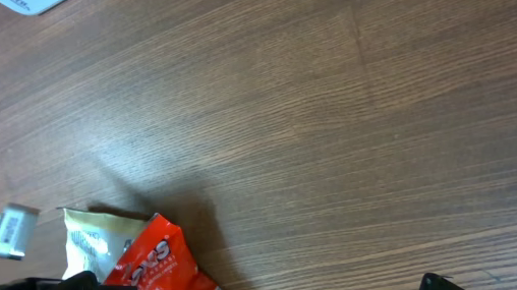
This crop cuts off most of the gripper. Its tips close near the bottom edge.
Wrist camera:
hand move to the white barcode scanner at column 22, row 3: left: 265 mm, up: 86 mm, forward: 334 mm
